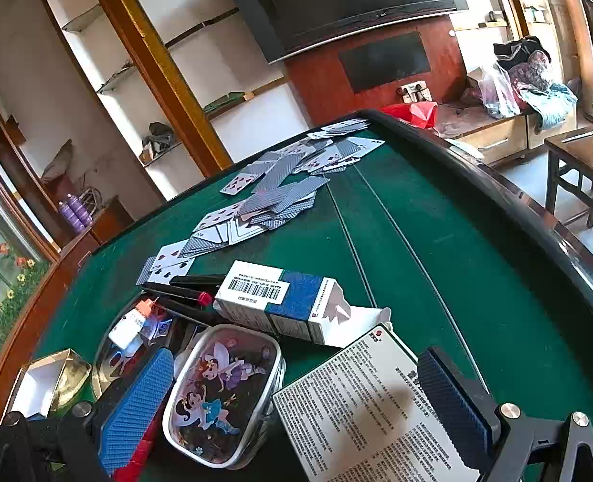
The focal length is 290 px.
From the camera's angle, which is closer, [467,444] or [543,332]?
[467,444]

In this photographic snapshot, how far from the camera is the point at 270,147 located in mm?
606

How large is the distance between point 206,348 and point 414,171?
290 mm

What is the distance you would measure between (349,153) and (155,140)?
4.324 feet

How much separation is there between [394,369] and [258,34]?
1.474m

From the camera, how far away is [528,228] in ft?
0.573

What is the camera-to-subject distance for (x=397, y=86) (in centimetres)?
145.4

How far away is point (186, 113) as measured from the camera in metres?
1.355

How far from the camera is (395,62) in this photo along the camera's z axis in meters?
1.370

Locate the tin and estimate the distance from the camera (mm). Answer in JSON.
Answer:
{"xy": [222, 389], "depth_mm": 166}

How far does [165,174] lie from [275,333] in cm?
156.2

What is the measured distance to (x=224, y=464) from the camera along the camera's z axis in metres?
0.126

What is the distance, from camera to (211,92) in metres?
1.380

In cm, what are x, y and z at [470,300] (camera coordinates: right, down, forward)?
(11.9, 3.9, 17.2)

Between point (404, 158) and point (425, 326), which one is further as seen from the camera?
point (404, 158)

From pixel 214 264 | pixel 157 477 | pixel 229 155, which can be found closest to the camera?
pixel 157 477

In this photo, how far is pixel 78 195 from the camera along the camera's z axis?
1461mm

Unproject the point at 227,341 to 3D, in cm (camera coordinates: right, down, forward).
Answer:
(-4.9, 7.0, 19.5)
